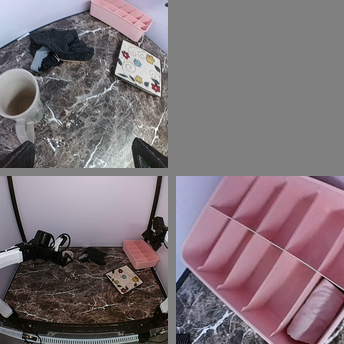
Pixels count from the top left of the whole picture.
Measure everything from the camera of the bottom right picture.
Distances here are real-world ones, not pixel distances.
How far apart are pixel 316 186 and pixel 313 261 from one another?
12.1 centimetres

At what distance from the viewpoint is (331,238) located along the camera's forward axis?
1.036 ft

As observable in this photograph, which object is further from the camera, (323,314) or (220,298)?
(220,298)

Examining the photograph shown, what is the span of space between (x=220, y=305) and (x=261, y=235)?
0.18 meters

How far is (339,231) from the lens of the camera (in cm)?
31.4

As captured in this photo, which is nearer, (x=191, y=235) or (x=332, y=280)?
(x=332, y=280)

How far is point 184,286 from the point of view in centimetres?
45.8

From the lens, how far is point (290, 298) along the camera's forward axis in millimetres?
334

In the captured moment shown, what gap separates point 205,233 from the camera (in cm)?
37.0

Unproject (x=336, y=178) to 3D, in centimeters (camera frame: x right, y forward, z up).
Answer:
(12.0, 27.3, 12.7)

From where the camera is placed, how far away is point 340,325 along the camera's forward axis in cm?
29.6

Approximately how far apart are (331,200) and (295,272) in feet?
0.44

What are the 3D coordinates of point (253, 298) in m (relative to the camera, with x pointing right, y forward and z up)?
(-0.009, 0.305, -0.060)

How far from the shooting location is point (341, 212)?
0.29 meters

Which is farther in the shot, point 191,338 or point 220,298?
point 191,338

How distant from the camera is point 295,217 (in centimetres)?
34.1

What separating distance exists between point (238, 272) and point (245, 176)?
0.18 meters
